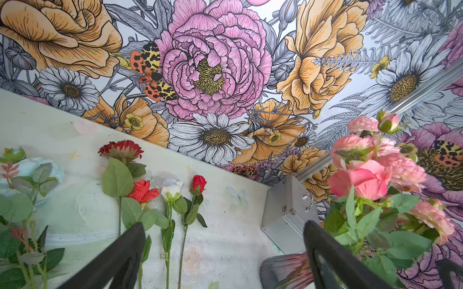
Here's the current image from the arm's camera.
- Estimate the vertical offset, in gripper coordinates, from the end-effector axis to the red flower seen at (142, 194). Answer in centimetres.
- 20.6 centimetres down
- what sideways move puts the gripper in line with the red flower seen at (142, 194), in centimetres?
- 20.9 centimetres left
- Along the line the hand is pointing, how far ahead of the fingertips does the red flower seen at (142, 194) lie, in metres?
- 0.241 metres
